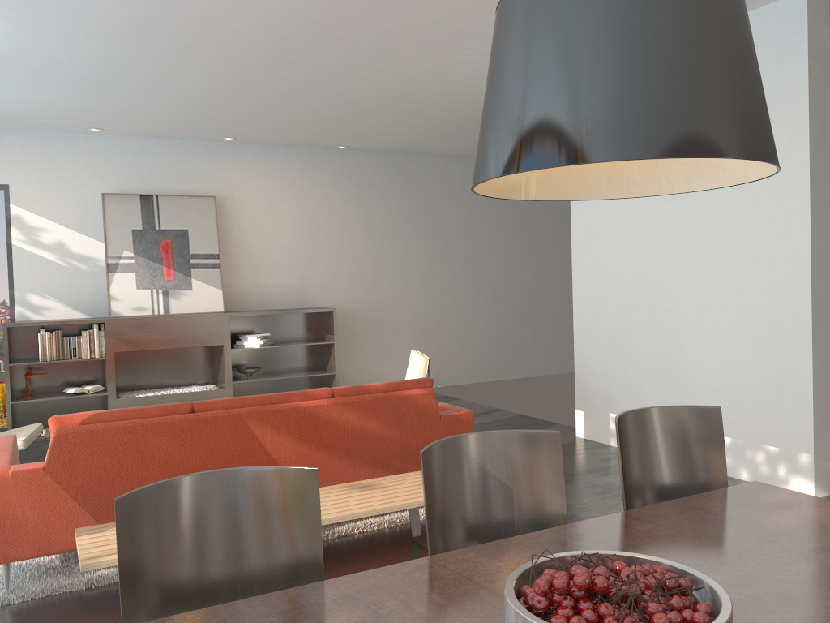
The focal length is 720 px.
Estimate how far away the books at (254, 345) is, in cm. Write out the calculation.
Edge pixels: (234, 345), (274, 344)
True span ≈ 45.7 cm
Apparent span = √((274 − 234)² + (345 − 344)²) = 40 px
Distance = focal length × true span / apparent span = 720 × 45.7 / 40 = 822.6 cm
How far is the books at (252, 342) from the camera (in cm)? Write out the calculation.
Edge pixels: (234, 344), (274, 342)
True span ≈ 44.8 cm
Apparent span = √((274 − 234)² + (344 − 342)²) = 40 px
Distance = focal length × true span / apparent span = 720 × 44.8 / 40 = 806.4 cm
